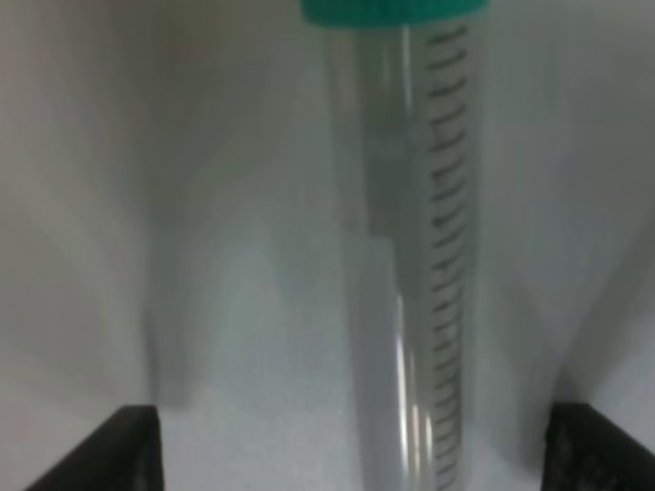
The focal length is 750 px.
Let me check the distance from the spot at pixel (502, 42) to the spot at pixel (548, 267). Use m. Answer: 0.037 m
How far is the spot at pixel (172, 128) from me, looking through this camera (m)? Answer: 0.113 m
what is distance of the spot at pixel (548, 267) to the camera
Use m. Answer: 0.121 m
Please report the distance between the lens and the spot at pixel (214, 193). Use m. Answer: 0.118 m
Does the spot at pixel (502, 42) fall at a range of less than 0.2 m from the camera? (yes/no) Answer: yes
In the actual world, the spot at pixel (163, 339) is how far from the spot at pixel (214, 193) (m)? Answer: 0.031 m
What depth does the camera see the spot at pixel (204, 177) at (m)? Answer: 0.117 m
